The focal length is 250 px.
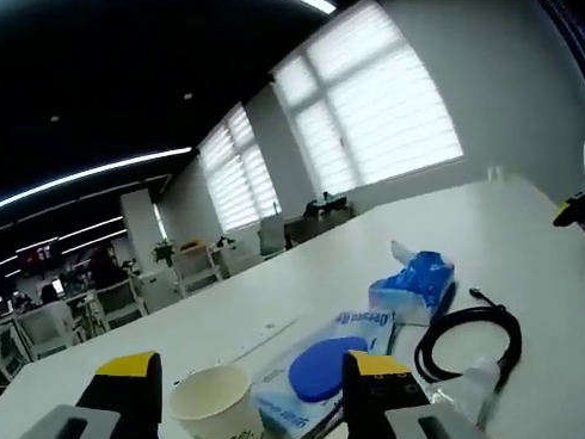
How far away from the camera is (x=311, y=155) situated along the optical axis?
9.600 ft

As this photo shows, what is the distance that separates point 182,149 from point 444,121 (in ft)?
14.451

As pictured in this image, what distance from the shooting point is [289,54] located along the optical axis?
8.644 feet

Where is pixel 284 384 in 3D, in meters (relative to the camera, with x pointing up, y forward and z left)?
(-0.180, 0.234, 0.003)

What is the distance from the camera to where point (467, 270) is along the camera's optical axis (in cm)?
37.0

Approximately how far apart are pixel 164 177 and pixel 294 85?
3845 mm

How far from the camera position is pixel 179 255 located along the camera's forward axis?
2825 mm

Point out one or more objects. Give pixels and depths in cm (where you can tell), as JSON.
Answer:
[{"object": "blue tissue pack", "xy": [414, 288], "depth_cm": 29.8}, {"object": "coiled black cable", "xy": [466, 347]}, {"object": "clear bottle", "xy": [474, 389]}, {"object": "white table", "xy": [549, 246]}, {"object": "paper cup", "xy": [217, 413], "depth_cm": 12.7}]

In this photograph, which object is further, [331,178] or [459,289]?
[331,178]

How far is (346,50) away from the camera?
2.125 meters

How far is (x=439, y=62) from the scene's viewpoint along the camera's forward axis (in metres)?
1.535

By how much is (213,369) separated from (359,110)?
8.380 feet

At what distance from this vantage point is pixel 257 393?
0.220 meters

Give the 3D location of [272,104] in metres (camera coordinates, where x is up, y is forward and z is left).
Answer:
(1.524, 3.091, 0.220)

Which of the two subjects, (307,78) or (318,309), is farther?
(307,78)

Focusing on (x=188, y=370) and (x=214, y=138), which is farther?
(x=214, y=138)

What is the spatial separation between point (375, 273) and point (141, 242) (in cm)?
513.7

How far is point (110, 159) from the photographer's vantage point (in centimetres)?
341.7
